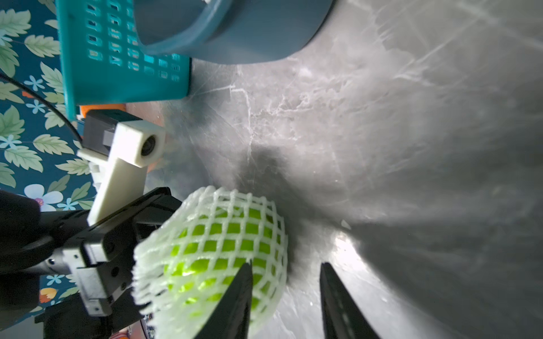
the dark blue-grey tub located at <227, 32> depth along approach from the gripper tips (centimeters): 4
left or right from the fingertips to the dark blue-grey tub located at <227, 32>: left
